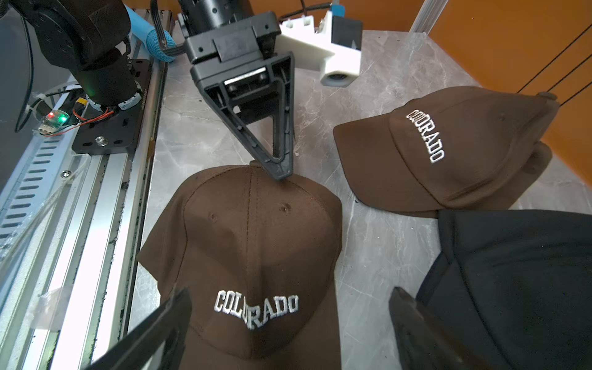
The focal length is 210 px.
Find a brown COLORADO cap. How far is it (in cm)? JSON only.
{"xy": [243, 240], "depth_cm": 15.3}
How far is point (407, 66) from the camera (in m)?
0.509
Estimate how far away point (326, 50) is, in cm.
17.3
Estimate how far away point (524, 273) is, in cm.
17.7
